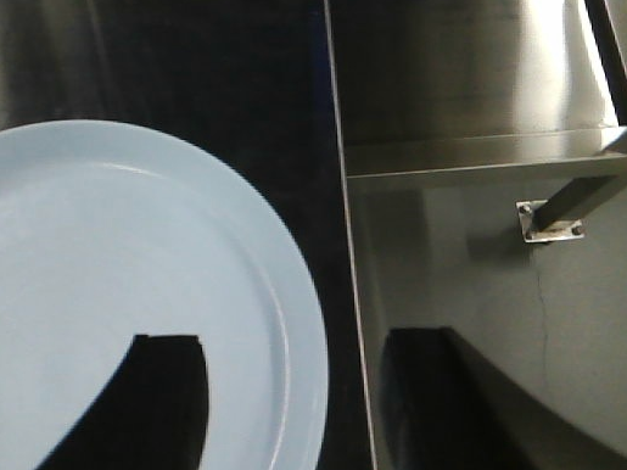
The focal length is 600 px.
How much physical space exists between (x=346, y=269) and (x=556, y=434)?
0.150 meters

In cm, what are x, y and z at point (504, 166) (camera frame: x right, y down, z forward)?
(21.6, -7.9, 69.3)

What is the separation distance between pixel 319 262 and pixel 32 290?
10.7cm

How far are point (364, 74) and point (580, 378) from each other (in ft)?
1.997

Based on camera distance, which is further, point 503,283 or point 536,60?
point 503,283

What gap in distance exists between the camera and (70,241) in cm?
22.7

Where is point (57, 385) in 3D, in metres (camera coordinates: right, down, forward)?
(-0.090, 0.053, 0.212)

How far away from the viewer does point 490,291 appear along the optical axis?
1.035 m

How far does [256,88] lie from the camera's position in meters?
0.255

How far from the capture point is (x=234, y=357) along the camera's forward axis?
0.713 ft

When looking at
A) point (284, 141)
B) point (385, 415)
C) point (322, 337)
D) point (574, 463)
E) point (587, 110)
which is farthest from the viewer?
point (587, 110)

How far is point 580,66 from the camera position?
758mm

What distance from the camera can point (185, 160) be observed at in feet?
0.757

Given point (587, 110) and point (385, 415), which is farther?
point (587, 110)

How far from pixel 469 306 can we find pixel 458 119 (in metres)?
0.405

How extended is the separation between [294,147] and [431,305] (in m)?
0.821

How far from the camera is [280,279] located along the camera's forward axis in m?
0.222

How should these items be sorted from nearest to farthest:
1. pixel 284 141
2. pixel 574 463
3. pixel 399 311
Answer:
pixel 574 463, pixel 284 141, pixel 399 311

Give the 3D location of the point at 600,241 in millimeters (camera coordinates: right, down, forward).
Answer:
(491, 10, 1065)

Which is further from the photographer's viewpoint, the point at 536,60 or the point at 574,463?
the point at 536,60

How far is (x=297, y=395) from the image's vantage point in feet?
0.690

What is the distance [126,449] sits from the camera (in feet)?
0.264

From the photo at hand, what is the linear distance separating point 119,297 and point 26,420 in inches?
2.01
